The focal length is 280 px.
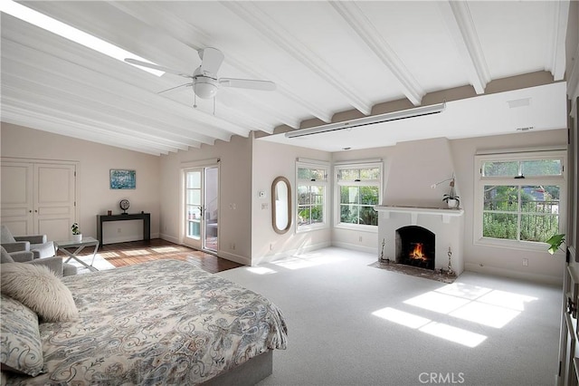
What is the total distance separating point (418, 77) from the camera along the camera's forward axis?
284 cm

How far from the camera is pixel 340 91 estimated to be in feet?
10.1

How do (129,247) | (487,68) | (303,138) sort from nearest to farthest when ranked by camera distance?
(487,68)
(303,138)
(129,247)

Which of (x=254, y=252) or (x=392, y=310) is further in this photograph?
(x=254, y=252)

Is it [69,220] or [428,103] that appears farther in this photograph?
[69,220]

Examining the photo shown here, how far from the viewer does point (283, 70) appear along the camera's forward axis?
2.87 metres

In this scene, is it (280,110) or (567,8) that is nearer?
(567,8)

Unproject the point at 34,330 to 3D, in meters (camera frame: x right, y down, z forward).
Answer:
(-1.28, 0.69, 1.43)

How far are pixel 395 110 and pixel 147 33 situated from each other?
107 inches

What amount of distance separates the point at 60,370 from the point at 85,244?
4.10 metres

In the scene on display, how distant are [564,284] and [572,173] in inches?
32.5

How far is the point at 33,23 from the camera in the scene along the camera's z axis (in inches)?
91.4

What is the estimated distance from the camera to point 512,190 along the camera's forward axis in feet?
15.0

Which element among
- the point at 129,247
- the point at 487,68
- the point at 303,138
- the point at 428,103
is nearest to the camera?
the point at 487,68

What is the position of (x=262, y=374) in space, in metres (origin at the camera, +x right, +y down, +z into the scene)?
(-0.19, 1.32, 2.06)

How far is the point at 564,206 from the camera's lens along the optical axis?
4121mm

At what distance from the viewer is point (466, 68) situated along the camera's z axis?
2373mm

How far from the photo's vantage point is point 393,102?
347 centimetres

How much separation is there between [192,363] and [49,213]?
7040 millimetres

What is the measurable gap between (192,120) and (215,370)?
4.13 meters

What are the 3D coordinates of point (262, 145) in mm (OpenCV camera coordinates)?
(-506, -901, 5367)

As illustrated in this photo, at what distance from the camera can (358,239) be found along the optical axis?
253 inches

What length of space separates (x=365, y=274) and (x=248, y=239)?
2159mm
